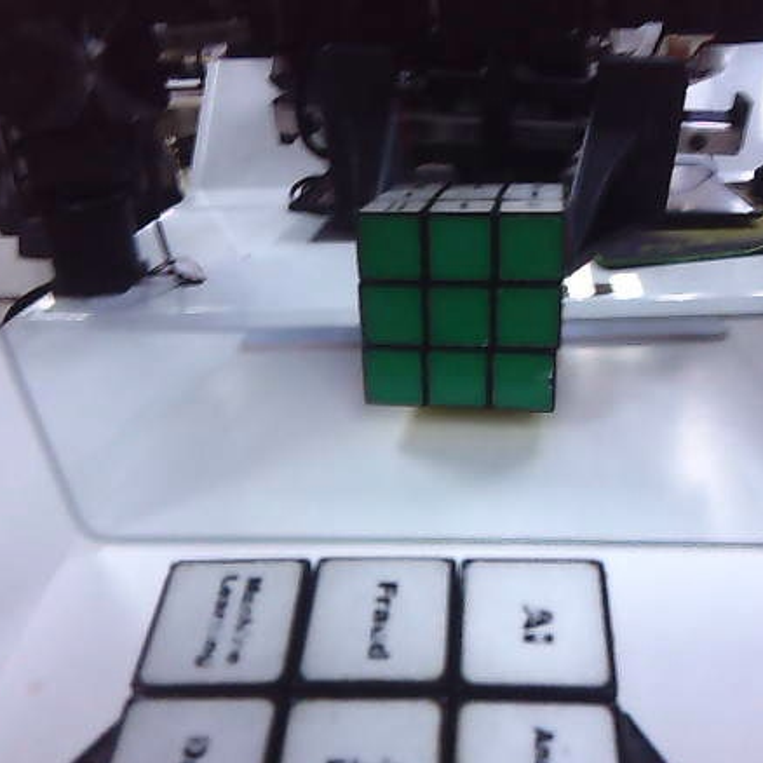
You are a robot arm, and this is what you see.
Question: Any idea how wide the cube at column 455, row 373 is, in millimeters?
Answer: Around 15 mm.

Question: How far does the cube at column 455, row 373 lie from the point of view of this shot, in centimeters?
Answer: Around 20.8 cm.

